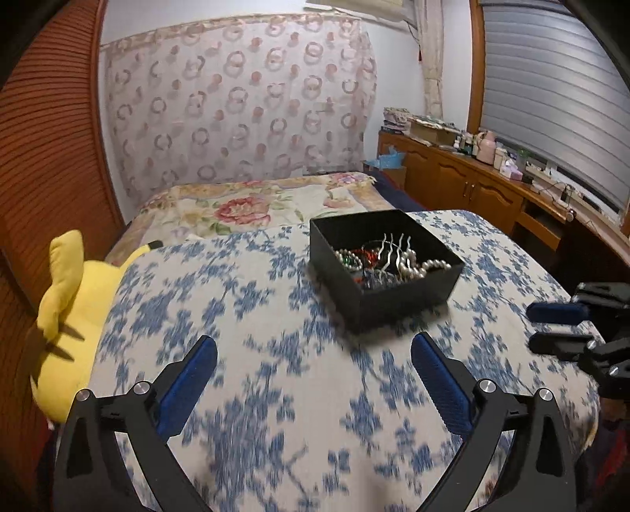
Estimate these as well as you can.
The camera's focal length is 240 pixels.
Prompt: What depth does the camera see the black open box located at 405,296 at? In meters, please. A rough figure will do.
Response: 0.21m.

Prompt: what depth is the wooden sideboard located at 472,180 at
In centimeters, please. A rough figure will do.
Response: Estimated at 123cm.

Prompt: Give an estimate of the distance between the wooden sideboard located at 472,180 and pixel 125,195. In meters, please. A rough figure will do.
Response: Straight line: 2.70m.

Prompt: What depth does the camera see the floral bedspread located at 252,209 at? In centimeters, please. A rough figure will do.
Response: Roughly 107cm.

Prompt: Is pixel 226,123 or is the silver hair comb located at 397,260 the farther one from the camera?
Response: Pixel 226,123, by depth.

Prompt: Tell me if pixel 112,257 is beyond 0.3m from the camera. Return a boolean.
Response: true

